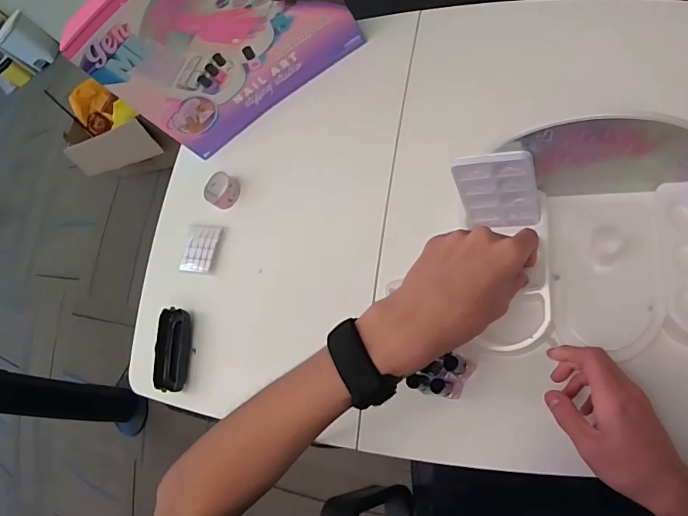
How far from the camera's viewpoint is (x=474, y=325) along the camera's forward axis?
0.336 meters

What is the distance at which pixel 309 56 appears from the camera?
2.140 feet

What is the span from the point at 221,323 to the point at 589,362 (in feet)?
1.506

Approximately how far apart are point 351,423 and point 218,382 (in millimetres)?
199

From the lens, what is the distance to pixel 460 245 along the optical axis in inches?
13.98

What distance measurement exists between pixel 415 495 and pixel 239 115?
634 mm

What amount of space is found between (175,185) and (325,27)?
0.347 meters

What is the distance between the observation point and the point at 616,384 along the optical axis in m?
0.313

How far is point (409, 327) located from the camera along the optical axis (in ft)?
1.066

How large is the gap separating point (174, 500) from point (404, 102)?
523mm

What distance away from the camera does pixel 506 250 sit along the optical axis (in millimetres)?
345

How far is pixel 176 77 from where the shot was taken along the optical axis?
58.6 centimetres

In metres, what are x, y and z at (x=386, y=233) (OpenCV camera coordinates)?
(0.049, -0.029, 0.549)

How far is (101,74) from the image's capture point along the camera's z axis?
1.745ft

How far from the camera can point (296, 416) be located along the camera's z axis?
12.47 inches

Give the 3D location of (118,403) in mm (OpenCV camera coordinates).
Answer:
(-945, 568, 1724)

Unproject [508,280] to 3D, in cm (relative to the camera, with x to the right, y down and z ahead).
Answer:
(12.5, 1.7, 34.9)
